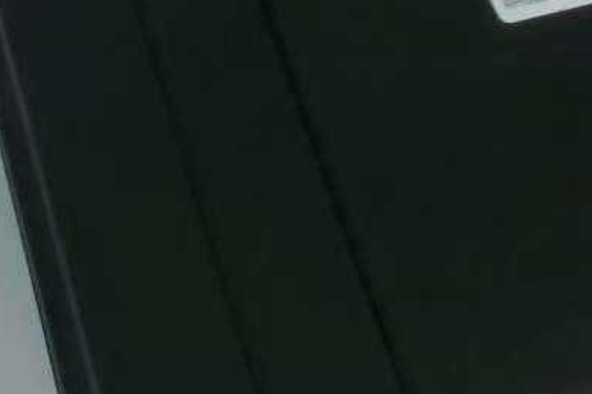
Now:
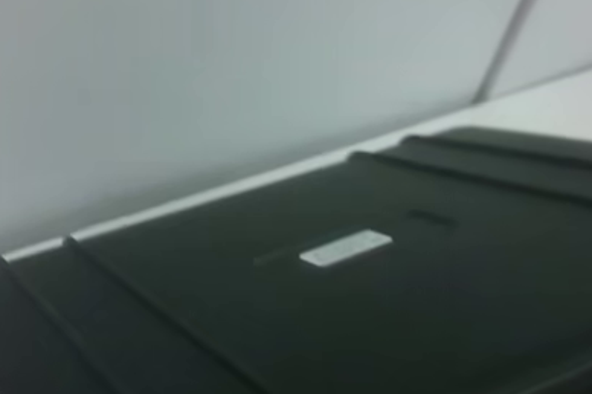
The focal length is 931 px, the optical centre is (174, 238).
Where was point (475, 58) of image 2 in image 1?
out of view
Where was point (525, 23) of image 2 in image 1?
out of view
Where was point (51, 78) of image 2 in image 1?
out of view
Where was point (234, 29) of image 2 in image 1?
out of view
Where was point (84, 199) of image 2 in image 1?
out of view
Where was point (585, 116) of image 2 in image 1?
out of view
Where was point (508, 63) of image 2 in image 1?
out of view
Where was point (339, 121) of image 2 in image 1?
out of view
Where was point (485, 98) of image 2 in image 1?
out of view
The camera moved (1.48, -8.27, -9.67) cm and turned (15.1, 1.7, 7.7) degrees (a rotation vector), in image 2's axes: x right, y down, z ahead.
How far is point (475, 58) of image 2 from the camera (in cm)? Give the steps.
In image 1: out of view, so can't triangulate
Depth by eye ≈ 58.5 cm
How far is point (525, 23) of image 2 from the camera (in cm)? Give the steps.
In image 1: out of view, so can't triangulate
Depth by eye ≈ 58.0 cm
